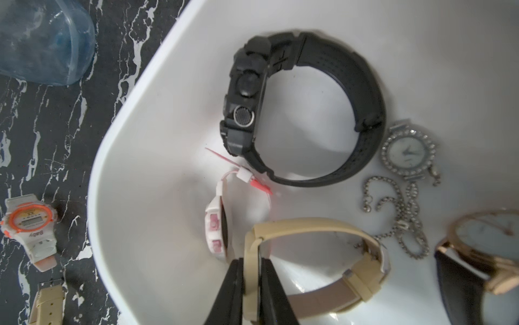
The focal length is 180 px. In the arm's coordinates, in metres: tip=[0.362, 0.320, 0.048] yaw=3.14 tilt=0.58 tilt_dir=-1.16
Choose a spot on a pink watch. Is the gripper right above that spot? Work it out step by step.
Pink watch: pixel (215, 225)
Going straight down, the gripper lands at: (254, 267)
Error right in the picture ≈ -0.021 m
Error up in the picture ≈ 0.020 m
Picture right, in the arm's axes = (cos(yaw), sin(yaw)) = (cos(3.14), sin(3.14)) = (-1.000, 0.002)
Picture up, in the arm's axes = (-sin(yaw), cos(yaw)) = (-0.002, -1.000)
Move = error right × picture right + error up × picture up = -0.021 × (-1.000, 0.002) + 0.020 × (-0.002, -1.000) = (0.021, -0.020) m
Goal = tip + move = (0.362, 0.320) + (0.021, -0.020) = (0.383, 0.300) m
Length of the move = √(0.021² + (-0.020)²) = 0.029 m
Lined up (within 0.02 m)? 0.029 ≥ 0.02, so no
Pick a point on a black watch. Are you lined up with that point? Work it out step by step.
Black watch: pixel (365, 93)
Going straight down, the gripper lands at: (254, 267)
Error right in the picture ≈ 0.059 m
Error up in the picture ≈ 0.088 m
Picture right, in the arm's axes = (cos(yaw), sin(yaw)) = (cos(3.14), sin(3.14)) = (-1.000, 0.002)
Picture up, in the arm's axes = (-sin(yaw), cos(yaw)) = (-0.002, -1.000)
Move = error right × picture right + error up × picture up = 0.059 × (-1.000, 0.002) + 0.088 × (-0.002, -1.000) = (-0.059, -0.088) m
Goal = tip + move = (0.362, 0.320) + (-0.059, -0.088) = (0.303, 0.232) m
Length of the move = √((-0.059)² + (-0.088)²) = 0.106 m
Lined up (within 0.02 m)? 0.106 ≥ 0.02, so no
